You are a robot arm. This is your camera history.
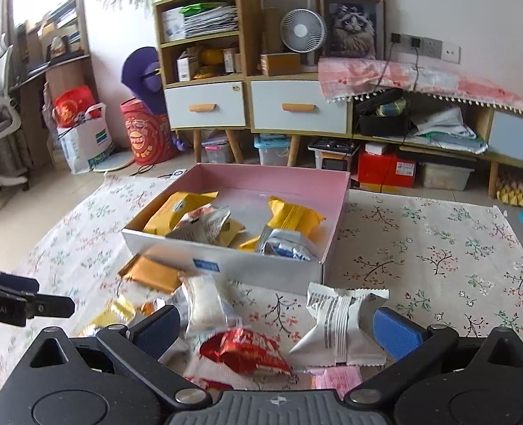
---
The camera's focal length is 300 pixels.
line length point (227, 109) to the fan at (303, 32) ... 43.6 centimetres
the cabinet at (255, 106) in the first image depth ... 111.0 centimetres
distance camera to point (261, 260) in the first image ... 27.9 centimetres
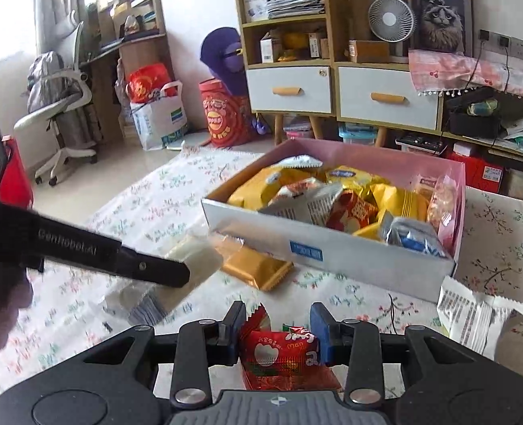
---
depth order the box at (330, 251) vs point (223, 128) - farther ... Point (223, 128)
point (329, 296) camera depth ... 23.2 centimetres
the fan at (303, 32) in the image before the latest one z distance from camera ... 99.9 centimetres
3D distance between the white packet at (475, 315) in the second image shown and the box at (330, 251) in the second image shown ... 12.7 centimetres
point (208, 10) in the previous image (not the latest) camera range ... 94.7 centimetres
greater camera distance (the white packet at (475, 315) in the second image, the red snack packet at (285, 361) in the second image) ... The white packet
